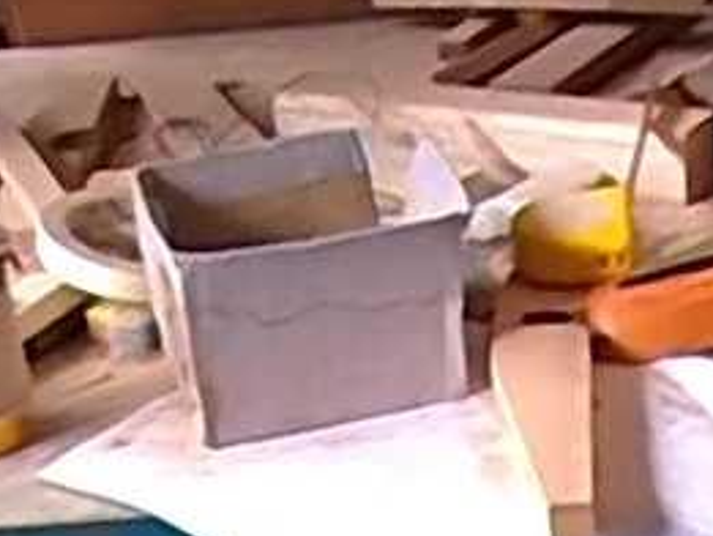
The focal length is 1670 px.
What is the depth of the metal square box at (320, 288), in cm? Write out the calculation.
Endpoints: (149, 292), (466, 225)
Physical size ≈ 14.8 cm
Size in pixels = √((466 - 149)² + (292 - 225)²) = 324 px
Distance = focal length · physical size / size in pixels = 1670 · 14.8 / 324 = 76.3 cm
